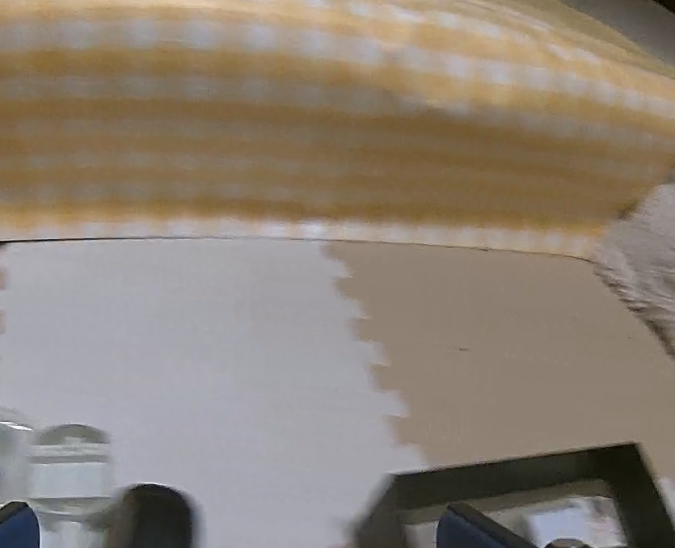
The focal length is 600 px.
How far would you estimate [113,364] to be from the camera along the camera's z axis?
1.259ft

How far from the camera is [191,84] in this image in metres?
0.385

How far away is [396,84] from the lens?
42.4cm

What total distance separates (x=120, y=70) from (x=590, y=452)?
0.388 meters

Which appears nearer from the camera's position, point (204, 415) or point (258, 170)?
point (204, 415)

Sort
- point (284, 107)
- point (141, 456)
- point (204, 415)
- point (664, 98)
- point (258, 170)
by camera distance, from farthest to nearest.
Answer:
point (664, 98)
point (258, 170)
point (284, 107)
point (204, 415)
point (141, 456)

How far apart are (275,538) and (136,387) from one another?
0.447 feet

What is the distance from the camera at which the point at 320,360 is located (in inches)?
17.13

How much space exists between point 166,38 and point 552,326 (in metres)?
0.408

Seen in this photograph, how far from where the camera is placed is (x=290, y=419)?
0.389m

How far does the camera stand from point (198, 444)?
35.6 cm

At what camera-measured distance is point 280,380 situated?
0.412m

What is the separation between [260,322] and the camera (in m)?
0.447

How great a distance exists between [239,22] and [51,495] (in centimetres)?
31.4

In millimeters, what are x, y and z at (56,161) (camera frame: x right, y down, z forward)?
(-205, -90, 413)

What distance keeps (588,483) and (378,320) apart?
0.680 feet

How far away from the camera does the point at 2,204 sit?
1.423 feet

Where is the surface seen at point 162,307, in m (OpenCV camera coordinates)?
(-0.130, 0.024, 0.436)

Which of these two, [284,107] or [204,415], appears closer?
[204,415]

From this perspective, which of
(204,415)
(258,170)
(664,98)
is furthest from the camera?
(664,98)

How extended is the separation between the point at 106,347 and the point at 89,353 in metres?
0.013

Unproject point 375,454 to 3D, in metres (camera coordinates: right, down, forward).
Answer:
(0.027, 0.117, 0.384)

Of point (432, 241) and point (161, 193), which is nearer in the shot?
point (161, 193)
